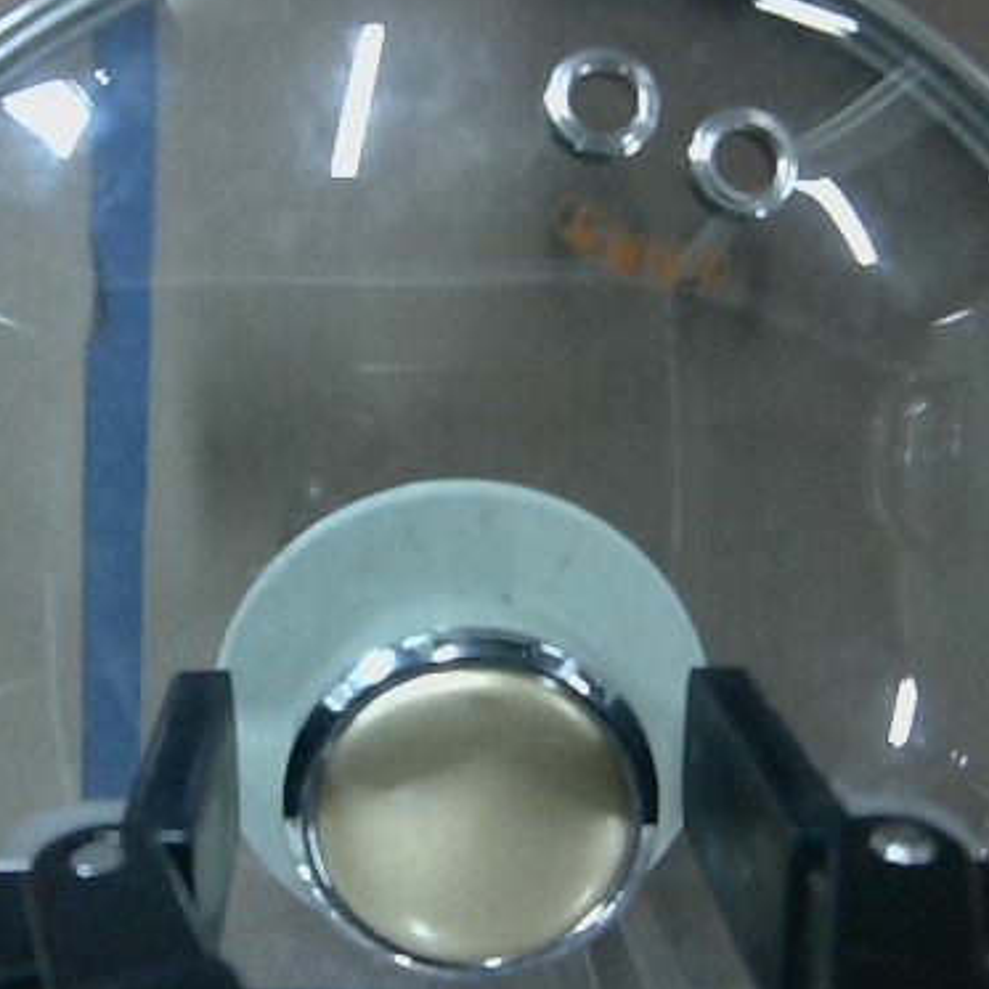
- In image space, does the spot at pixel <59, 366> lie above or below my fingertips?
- above
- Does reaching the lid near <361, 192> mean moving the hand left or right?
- left
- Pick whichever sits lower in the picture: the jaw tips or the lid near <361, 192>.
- the jaw tips
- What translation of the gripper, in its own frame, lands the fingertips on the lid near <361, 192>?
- left: 15 mm / up: 69 mm / forward: 56 mm
